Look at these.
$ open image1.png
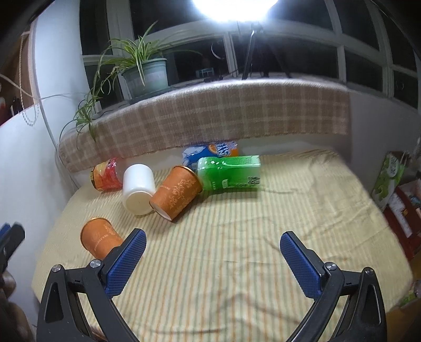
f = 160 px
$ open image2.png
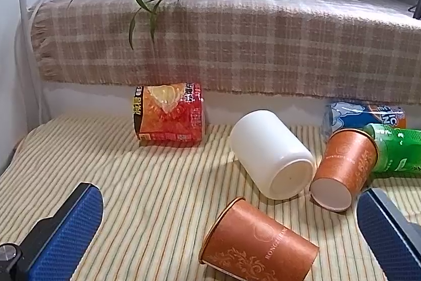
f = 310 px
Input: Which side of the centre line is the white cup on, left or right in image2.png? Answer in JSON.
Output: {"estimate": "right"}
